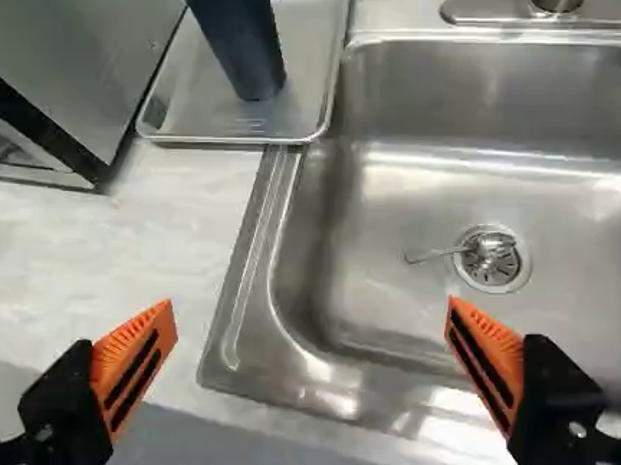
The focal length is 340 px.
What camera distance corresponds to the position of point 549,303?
497 millimetres

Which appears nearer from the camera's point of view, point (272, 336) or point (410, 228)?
point (272, 336)

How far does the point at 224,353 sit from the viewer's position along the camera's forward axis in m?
0.324

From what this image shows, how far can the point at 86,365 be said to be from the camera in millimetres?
123

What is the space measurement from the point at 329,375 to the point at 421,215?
1.138ft

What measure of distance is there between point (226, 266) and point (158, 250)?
8.3 centimetres

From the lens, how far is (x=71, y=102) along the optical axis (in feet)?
1.095

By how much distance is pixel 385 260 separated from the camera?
55.0 centimetres

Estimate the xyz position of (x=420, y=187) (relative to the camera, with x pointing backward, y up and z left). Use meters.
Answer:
(-0.583, 0.076, -0.186)

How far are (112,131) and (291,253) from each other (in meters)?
0.248

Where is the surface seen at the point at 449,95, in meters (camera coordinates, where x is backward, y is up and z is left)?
(-0.504, 0.201, -0.204)

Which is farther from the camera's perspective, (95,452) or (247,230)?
(247,230)

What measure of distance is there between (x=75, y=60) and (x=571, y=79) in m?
0.584

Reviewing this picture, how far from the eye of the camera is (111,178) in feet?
1.391

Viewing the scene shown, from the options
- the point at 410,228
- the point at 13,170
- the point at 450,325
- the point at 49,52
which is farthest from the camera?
the point at 410,228

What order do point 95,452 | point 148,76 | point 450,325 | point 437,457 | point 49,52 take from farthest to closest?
point 148,76, point 49,52, point 437,457, point 450,325, point 95,452

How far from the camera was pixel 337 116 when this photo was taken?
46.4cm

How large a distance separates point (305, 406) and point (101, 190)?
34.7 centimetres

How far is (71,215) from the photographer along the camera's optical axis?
0.412 metres

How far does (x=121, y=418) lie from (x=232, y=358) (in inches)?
7.62

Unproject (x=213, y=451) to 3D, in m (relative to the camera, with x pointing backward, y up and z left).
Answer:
(-1.033, -0.660, 0.292)

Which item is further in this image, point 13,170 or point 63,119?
point 13,170

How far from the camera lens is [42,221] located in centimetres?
41.5
